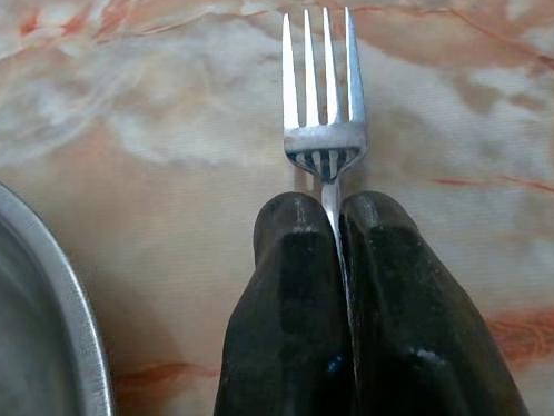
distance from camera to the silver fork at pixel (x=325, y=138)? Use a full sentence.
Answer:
Measured from the camera, the silver fork at pixel (x=325, y=138) is 13.0 centimeters away.
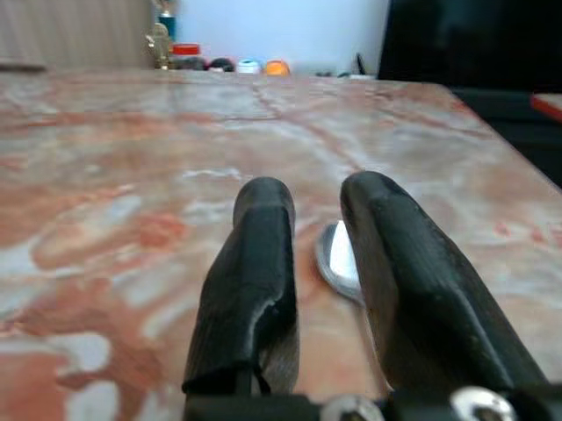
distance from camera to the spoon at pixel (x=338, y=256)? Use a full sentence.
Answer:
Measured from the camera, the spoon at pixel (x=338, y=256) is 21.7 centimeters away.
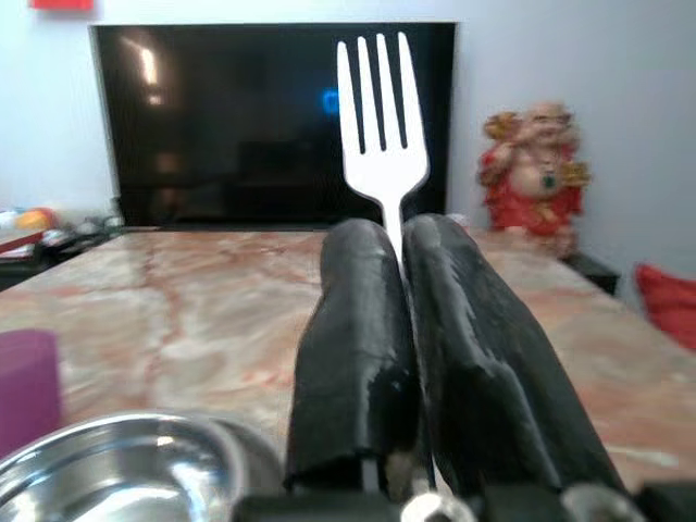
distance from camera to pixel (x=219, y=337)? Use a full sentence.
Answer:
Measured from the camera, pixel (x=219, y=337) is 50.3 centimeters away.
